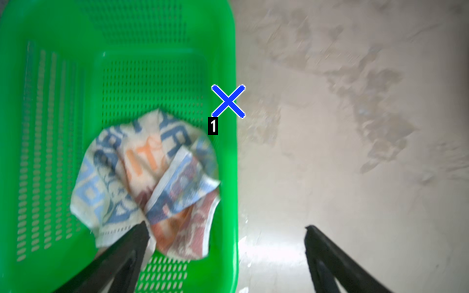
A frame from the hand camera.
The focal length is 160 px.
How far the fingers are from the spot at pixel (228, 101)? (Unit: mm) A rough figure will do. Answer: The gap is 129 mm.
